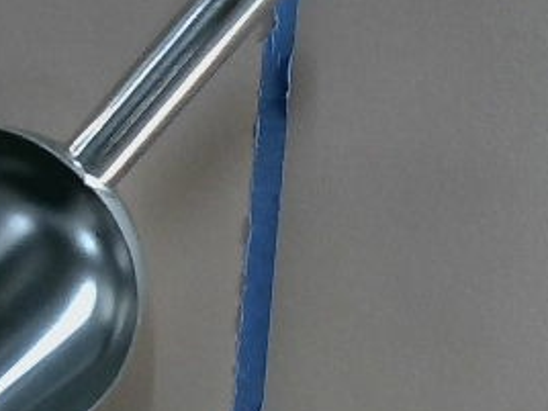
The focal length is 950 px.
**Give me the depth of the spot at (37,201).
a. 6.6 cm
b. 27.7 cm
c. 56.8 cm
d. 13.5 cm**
b. 27.7 cm

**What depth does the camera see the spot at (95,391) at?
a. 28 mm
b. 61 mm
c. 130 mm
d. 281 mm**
d. 281 mm

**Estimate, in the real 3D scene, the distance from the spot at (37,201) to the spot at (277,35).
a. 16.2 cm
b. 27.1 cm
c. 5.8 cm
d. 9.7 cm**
d. 9.7 cm

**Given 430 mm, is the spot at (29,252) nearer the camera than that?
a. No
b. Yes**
b. Yes

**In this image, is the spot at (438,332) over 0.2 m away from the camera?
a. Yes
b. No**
a. Yes

